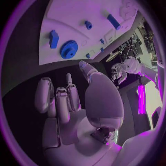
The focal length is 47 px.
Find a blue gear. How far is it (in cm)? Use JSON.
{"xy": [69, 49], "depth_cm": 12.1}
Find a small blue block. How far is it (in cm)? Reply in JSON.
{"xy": [53, 38], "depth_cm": 5.8}
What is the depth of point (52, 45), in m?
0.067
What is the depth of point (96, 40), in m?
0.168
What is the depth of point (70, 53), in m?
0.130
